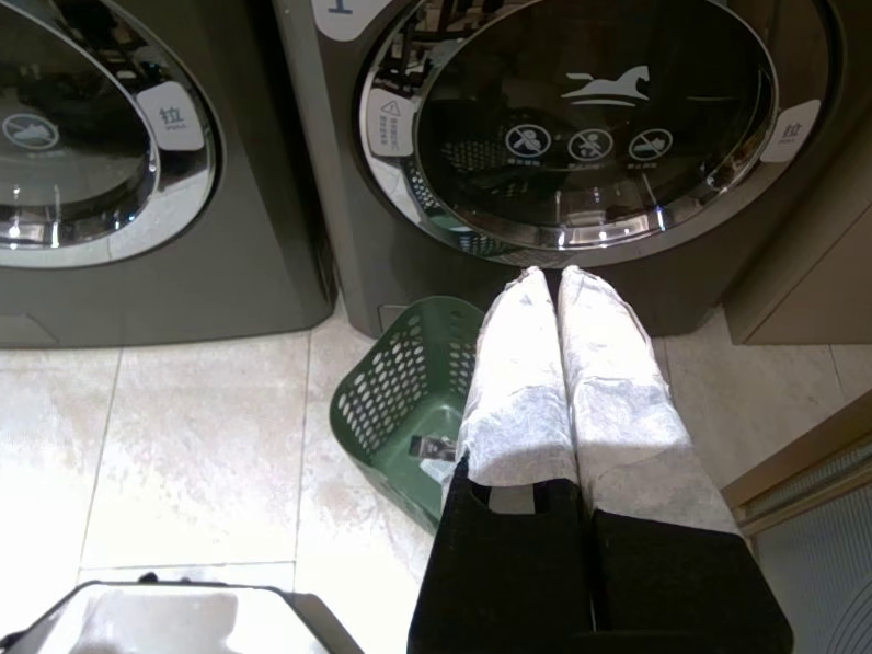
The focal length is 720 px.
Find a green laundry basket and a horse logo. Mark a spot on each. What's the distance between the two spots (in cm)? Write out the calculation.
Green laundry basket: at (398, 398), depth ≈ 114.5 cm
Horse logo: at (607, 91), depth ≈ 78.4 cm
Gap in the image plane ≈ 46.7 cm
Depth gap = 114.5 - 78.4 = 36.1 cm
Straight-line distance = √(gap in the image plane² + depth gap²) = √(46.7² + 36.1²) = 59.0 cm
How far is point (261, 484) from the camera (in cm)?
118.7
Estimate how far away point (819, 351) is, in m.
1.388
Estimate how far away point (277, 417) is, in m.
1.241
